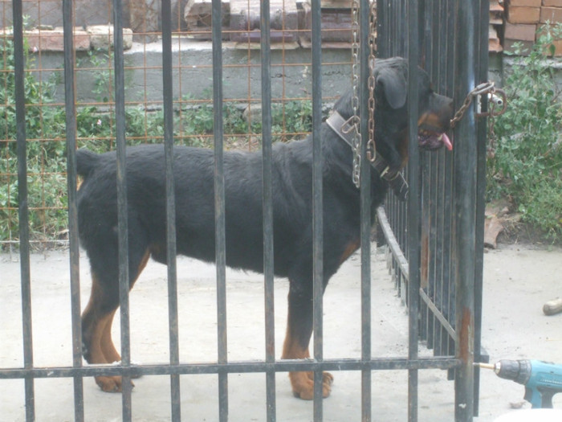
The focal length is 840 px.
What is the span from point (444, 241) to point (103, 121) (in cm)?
463

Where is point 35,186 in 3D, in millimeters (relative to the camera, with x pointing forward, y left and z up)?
(7027, 2064, 209)

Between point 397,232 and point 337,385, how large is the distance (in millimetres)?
1551

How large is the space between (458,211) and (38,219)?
4362 millimetres

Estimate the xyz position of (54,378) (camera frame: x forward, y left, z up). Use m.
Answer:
(4.38, 1.18, -0.88)

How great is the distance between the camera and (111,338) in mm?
4363

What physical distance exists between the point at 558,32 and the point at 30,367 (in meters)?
5.55

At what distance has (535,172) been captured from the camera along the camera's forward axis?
6824 mm

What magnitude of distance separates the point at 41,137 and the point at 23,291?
417 cm

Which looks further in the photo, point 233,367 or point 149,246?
point 149,246

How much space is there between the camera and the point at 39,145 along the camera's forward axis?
7410mm

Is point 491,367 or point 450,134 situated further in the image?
point 450,134

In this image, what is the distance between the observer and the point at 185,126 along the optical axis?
780 cm

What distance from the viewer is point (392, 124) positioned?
408 centimetres

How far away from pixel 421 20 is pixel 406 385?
74.1 inches

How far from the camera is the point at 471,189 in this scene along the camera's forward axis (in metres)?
3.39

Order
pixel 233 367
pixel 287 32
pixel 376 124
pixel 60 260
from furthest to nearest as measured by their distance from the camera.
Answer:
pixel 287 32 → pixel 60 260 → pixel 376 124 → pixel 233 367

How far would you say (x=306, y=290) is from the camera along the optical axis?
4.12 m

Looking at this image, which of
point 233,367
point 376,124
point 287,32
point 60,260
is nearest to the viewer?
point 233,367

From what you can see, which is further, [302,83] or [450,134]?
[302,83]

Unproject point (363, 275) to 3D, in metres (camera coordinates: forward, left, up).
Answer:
(3.37, -0.33, -0.26)

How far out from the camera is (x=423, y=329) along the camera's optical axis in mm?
4812

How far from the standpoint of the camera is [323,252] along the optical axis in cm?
404
